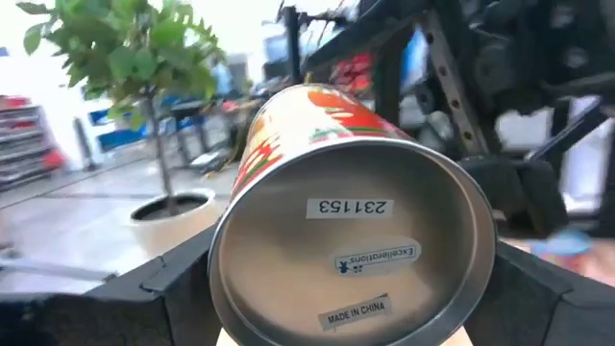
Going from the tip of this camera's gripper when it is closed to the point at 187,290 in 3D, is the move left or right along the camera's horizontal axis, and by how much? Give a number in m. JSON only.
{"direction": "left", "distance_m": 0.036}

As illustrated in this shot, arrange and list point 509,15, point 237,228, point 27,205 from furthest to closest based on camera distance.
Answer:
point 27,205 → point 509,15 → point 237,228

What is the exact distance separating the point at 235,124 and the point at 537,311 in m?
5.12

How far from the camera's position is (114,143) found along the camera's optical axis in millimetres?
5670

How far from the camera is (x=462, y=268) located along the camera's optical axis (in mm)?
84

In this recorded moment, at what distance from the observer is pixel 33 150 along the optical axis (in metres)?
4.83

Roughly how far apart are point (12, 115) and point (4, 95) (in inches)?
11.59

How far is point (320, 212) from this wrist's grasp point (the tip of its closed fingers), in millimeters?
35

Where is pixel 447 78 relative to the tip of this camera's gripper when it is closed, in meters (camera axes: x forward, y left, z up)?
(0.070, -0.069, 0.076)

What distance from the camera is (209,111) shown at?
16.589 feet

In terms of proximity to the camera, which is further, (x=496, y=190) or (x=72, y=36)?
(x=72, y=36)

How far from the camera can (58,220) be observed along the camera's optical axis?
3435mm

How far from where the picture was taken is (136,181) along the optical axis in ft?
14.93

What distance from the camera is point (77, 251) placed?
268.7 centimetres

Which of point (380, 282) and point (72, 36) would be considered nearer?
point (380, 282)

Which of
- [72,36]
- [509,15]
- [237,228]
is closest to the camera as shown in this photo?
[237,228]

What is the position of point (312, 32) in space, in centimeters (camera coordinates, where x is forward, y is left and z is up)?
(106.9, -0.9, 49.6)

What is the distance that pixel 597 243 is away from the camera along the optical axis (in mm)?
502

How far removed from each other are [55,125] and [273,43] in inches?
149.55

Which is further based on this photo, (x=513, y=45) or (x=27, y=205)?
(x=27, y=205)

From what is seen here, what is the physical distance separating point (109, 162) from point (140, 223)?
610.4 cm

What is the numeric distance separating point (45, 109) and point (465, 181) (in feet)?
21.29

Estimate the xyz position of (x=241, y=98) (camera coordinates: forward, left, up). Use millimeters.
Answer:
(5494, 1211, 1368)

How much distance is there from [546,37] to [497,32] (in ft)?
0.07

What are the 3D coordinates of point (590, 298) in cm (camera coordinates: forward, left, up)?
(5.5, -5.0, -2.2)

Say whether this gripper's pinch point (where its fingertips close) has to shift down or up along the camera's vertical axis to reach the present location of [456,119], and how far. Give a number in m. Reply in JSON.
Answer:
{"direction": "up", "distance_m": 0.053}

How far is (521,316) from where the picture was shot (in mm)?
66
